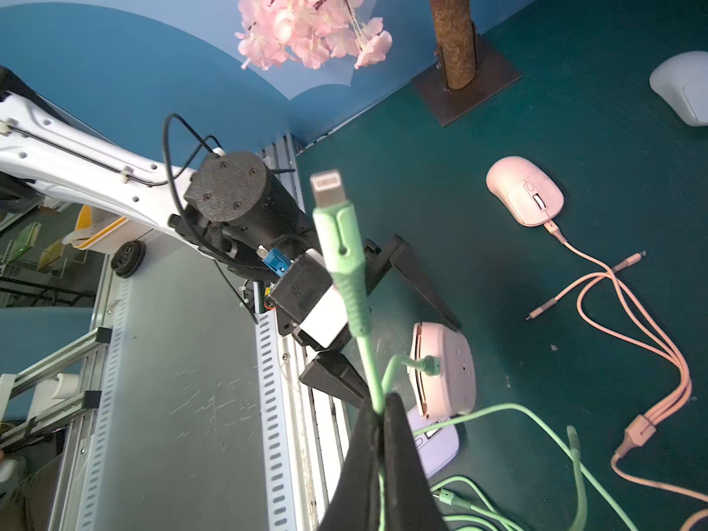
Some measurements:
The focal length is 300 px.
How far is the point at (x=384, y=107) located from the point at (x=343, y=220), in millimetres?
approx. 587 mm
Quick one: depth of the point at (x=629, y=321), in millimetres?
approx. 299 mm
Q: distance between the point at (x=633, y=186) and the point at (x=297, y=122), in millimetres?
approx. 599 mm
Depth reading at the point at (x=633, y=186), in millimetres?
approx. 336 mm
Which has more distance from the camera: the point at (x=384, y=107) or the point at (x=419, y=474)?
the point at (x=384, y=107)
How far does the camera sit from the point at (x=137, y=160), in millimetres?
approx. 292 mm
Which is closer: the point at (x=343, y=220), the point at (x=297, y=122)?
the point at (x=343, y=220)
